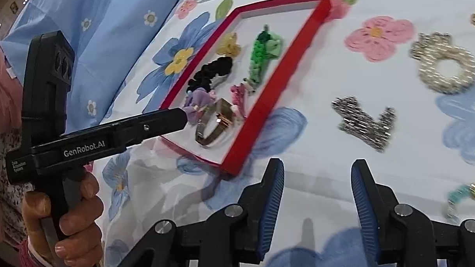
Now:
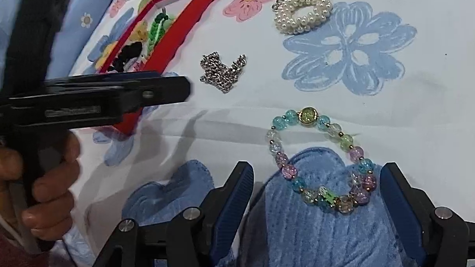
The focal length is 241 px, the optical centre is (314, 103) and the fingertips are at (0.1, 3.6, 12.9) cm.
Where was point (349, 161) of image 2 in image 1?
out of view
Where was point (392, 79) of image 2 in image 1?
out of view
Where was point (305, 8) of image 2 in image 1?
[445, 61]
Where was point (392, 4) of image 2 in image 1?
out of view
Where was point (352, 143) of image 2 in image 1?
out of view
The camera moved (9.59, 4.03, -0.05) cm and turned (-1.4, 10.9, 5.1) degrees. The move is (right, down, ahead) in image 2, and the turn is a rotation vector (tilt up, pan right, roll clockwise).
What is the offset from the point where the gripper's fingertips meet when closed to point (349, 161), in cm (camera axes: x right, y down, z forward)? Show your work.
Match in image 1: out of view, so can't triangulate
Depth by eye ≈ 13.1 cm
Right of the camera ≈ 2.0 cm
Down from the camera ≈ 3.3 cm
From the fingertips = (right, down, depth) - fingertips = (2.0, 3.3, 13.1) - (0.1, 3.6, 12.9) = (1.9, -0.3, 0.2) cm
Would the fingertips close on that exact spot? yes
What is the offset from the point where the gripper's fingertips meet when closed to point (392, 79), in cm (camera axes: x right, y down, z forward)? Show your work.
Match in image 1: out of view, so can't triangulate
Depth by eye ≈ 15.8 cm
Right of the camera ≈ 5.3 cm
Down from the camera ≈ -1.6 cm
From the fingertips = (right, down, depth) - fingertips = (5.3, -1.6, 15.8) - (0.1, 3.6, 12.9) = (5.2, -5.2, 2.9) cm
Would the fingertips close on that exact spot? no
